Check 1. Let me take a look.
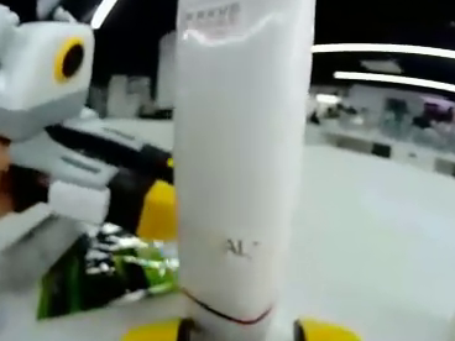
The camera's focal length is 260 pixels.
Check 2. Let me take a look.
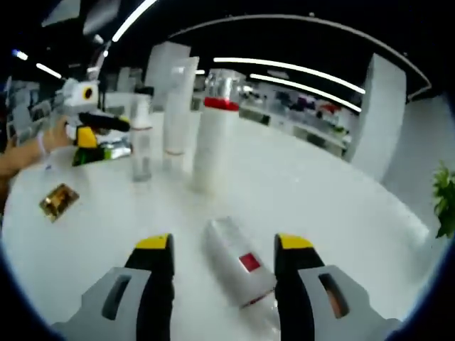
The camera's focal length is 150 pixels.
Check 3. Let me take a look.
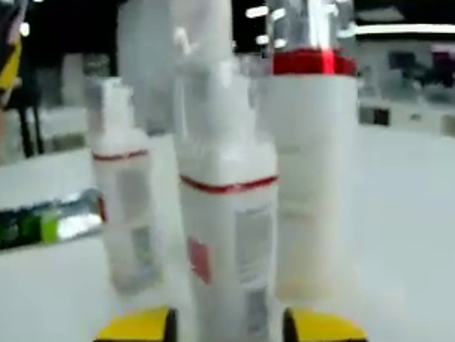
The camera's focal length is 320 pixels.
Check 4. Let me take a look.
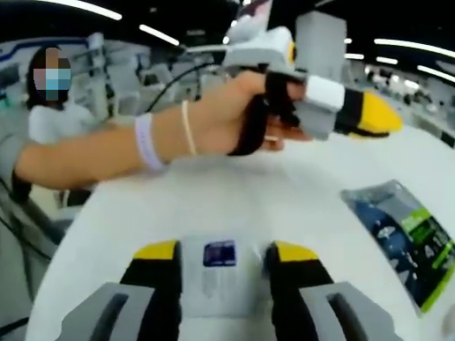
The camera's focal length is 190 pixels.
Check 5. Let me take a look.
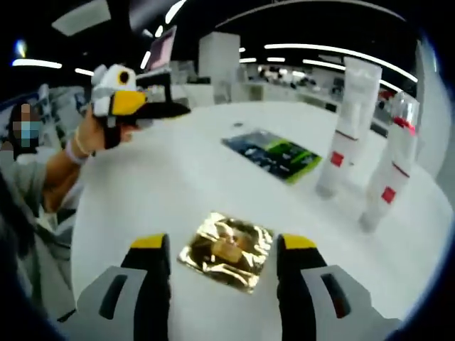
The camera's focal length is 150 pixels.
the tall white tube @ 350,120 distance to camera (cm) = 11.3
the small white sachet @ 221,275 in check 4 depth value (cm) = 10.9
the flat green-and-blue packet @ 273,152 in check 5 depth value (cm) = 25.0
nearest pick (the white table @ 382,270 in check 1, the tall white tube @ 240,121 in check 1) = tall white tube
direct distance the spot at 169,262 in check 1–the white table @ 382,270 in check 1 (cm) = 16.3
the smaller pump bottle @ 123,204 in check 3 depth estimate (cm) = 16.3
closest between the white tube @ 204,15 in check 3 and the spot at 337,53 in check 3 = spot at 337,53 in check 3
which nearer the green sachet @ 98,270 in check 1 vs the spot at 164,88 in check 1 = green sachet @ 98,270 in check 1
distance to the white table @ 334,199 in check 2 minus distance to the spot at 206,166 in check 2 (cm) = 8.5
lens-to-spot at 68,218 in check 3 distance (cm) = 28.2
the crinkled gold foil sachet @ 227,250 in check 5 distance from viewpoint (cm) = 11.5
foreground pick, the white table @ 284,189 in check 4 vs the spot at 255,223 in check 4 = spot at 255,223 in check 4
